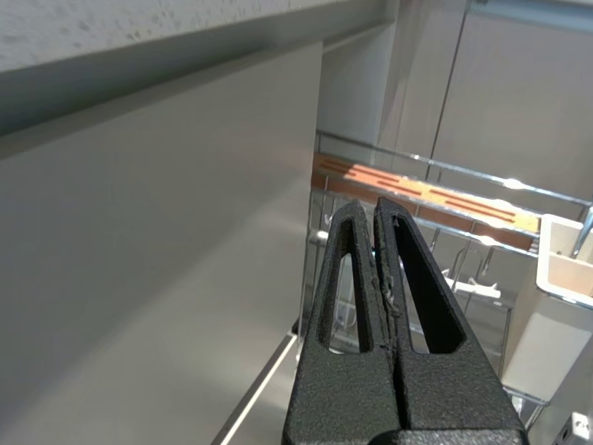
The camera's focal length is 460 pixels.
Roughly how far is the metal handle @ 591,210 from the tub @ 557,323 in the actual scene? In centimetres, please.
Just about 15.7 cm.
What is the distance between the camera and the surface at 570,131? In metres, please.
Estimated at 0.646 m.
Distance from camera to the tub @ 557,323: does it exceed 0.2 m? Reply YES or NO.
YES
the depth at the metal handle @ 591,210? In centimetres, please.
Its depth is about 51.9 cm.
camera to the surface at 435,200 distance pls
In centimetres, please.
I'd estimate 57.2 cm.
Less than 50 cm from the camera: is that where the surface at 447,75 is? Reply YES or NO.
NO
